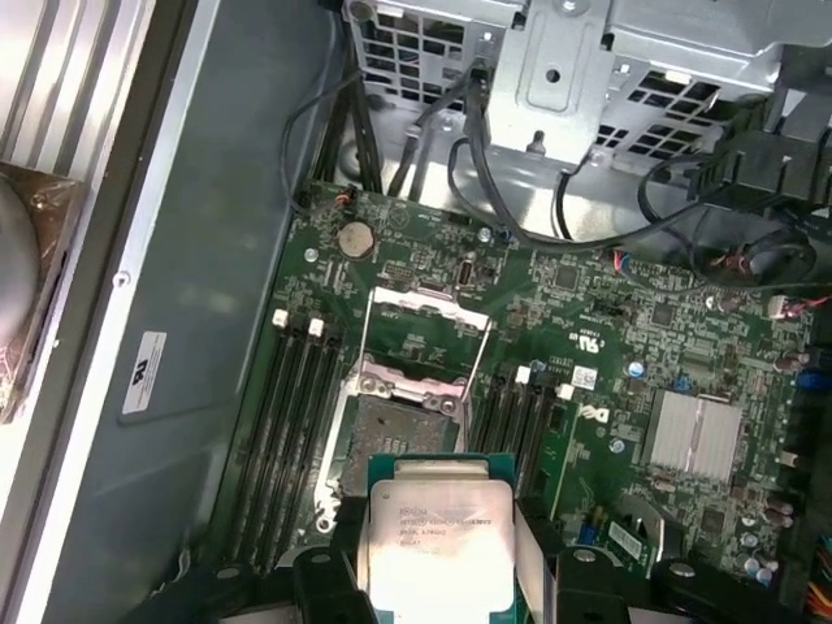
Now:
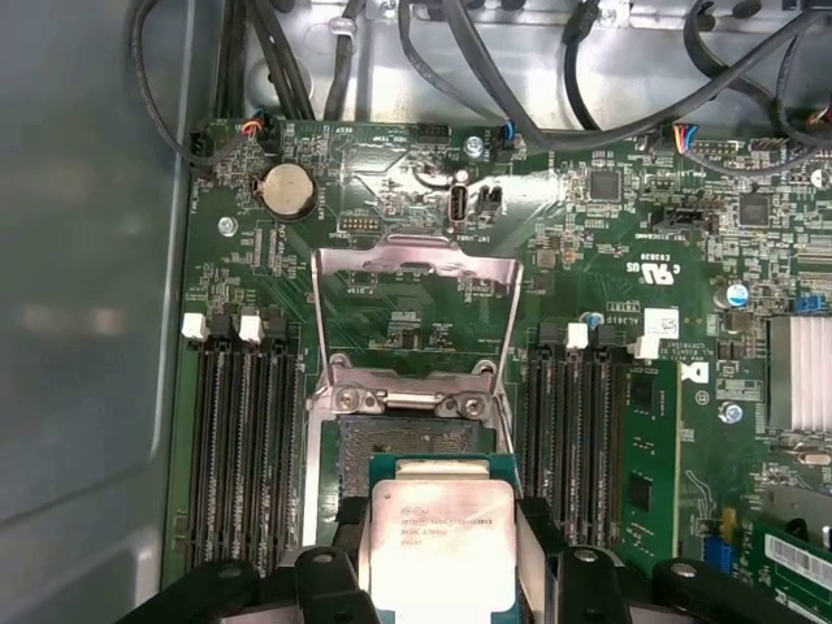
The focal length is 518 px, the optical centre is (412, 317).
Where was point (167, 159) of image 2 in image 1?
[281, 203]
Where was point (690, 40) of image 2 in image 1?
[641, 196]
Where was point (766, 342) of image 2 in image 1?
[651, 404]
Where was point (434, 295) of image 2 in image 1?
[438, 328]
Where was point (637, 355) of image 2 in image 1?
[558, 395]
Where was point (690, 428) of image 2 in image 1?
[588, 450]
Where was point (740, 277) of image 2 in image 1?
[643, 357]
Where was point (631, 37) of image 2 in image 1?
[610, 176]
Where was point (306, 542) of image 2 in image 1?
[321, 472]
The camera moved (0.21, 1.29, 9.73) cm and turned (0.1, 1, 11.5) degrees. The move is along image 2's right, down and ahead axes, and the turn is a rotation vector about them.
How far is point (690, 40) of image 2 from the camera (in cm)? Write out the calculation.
In image 1: (641, 196)
Lens distortion: small
Without the rotation = (641, 196) rotated by (-0.1, -1, -11.5) degrees = (602, 156)
Shift in y = 156 - 40 = 116 px
Pixels from centre = 156 - 317 = -161 px
Depth = (focal length · move down - pixels from centre · move ahead) / shift = (518 · 1.29 - (-161) · 9.73) / 116 = (668.22 - (-1566.53)) / 116 = 2234.75 / 116 = 19.3 cm
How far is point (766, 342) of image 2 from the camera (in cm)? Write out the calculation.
In image 1: (651, 404)
Lens distortion: small
Without the rotation = (651, 404) rotated by (-0.1, -1, -11.5) degrees = (653, 356)
Shift in x = 653 - 766 = -113 px
Pixels from centre = 653 - 412 = 241 px
Depth = (focal length · move right - pixels from centre · move ahead) / shift = (518 · 0.21 - 241 · 9.73) / (-113) = (108.78 - 2344.93) / (-113) = -2236.15 / (-113) = 19.8 cm
